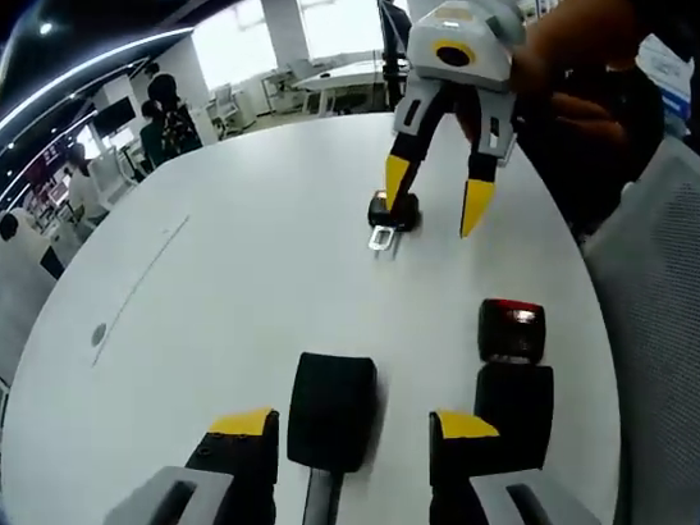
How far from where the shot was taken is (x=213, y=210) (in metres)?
0.39

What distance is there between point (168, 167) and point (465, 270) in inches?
36.78

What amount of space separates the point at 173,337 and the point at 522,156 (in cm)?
55.9

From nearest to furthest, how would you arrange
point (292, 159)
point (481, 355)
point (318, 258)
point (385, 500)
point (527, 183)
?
point (385, 500)
point (481, 355)
point (318, 258)
point (527, 183)
point (292, 159)

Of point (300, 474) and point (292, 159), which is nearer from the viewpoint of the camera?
point (300, 474)

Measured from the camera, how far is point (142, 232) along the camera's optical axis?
1.348 ft

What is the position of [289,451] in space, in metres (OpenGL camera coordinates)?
(-0.037, -0.114, -0.132)

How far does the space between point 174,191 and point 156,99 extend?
218.6 centimetres

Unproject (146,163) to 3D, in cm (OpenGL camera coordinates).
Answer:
(-190.1, 97.0, -189.5)

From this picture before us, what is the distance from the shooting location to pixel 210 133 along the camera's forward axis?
2818 millimetres

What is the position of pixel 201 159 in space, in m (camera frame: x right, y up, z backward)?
(-0.414, 0.295, -0.640)

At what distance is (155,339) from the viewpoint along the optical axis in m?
0.23

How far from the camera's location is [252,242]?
308mm

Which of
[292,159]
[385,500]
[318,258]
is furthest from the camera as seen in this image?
[292,159]

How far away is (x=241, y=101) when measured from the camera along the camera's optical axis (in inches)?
134.55

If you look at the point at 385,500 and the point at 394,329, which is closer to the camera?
the point at 385,500

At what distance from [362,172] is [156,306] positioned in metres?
0.33

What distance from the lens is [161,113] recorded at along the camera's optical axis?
170.8cm

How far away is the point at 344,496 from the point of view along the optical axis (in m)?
0.12

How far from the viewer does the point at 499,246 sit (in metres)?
0.24

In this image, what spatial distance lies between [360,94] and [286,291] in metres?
2.41

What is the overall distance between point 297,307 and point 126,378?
21.8cm

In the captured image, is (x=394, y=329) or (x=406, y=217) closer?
(x=394, y=329)
